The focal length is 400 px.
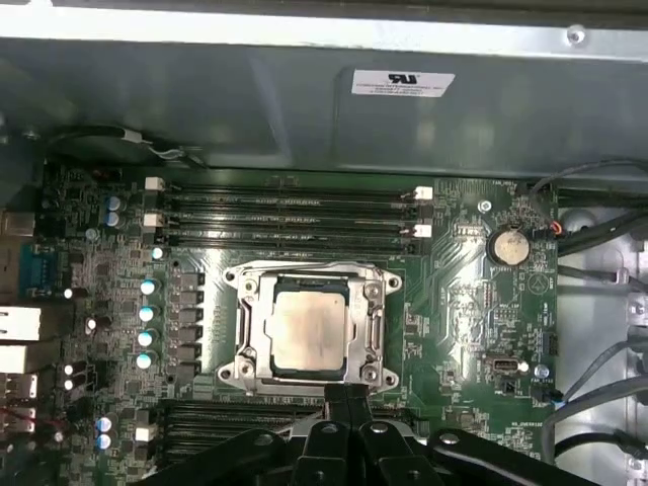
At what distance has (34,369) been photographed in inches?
8.19

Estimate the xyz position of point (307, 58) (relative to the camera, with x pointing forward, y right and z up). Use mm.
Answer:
(112, -4, 53)

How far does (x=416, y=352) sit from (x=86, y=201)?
0.21 metres

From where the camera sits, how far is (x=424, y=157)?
0.21 m

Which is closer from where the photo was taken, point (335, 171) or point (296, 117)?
point (296, 117)

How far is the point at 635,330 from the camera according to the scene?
24.3cm

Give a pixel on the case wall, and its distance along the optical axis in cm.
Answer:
(304, 101), 14.2 cm

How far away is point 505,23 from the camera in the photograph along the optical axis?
0.281 ft

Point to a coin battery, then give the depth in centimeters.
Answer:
(506, 245), 22.7 centimeters

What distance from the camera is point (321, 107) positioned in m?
0.15

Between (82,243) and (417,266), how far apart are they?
0.20 m

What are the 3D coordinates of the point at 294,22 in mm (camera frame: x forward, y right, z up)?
(85, -6, 48)

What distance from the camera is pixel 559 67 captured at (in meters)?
0.10

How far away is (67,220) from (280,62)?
0.18m

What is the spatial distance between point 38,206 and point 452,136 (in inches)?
8.79

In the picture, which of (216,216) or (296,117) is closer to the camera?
(296,117)

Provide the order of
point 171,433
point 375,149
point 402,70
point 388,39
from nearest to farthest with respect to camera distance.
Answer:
point 388,39
point 402,70
point 375,149
point 171,433

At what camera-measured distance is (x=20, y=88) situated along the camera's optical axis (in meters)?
0.14

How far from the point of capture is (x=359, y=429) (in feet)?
0.38

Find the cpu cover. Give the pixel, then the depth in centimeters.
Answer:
[262, 329], 22.3 centimeters
